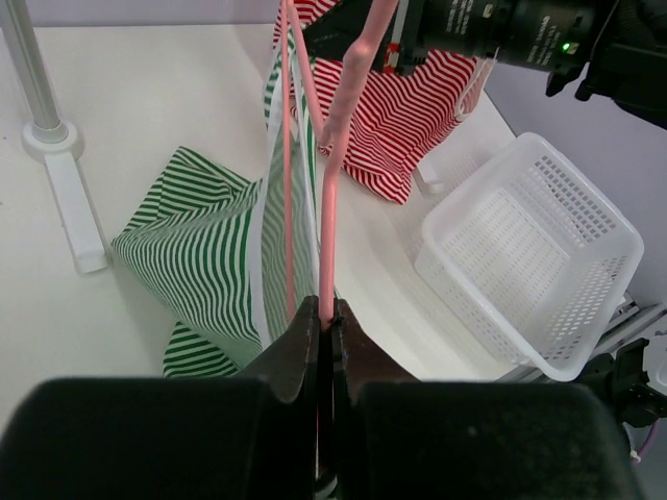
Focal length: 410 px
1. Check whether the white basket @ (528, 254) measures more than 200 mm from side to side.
yep
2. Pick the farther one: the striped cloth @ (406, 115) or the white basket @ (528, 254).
the white basket
